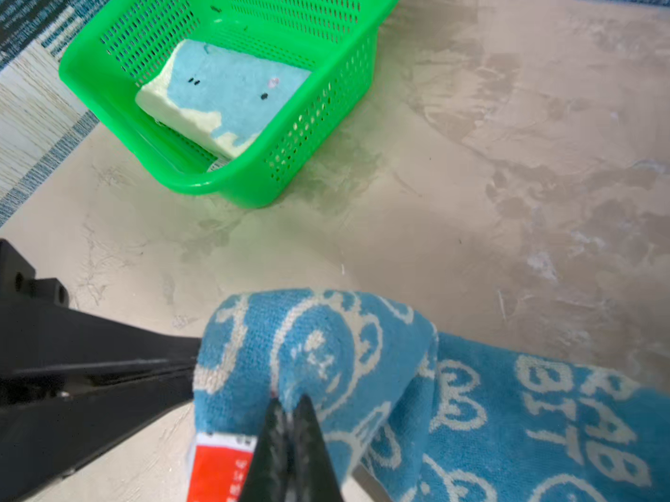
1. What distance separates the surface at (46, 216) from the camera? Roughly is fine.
39 centimetres
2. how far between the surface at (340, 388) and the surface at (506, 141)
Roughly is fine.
26 centimetres
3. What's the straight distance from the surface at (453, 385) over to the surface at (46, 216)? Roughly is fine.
52 centimetres
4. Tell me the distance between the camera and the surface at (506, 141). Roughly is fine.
29 centimetres
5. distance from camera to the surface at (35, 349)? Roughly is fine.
8 centimetres
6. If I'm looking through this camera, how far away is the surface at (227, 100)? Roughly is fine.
35 centimetres
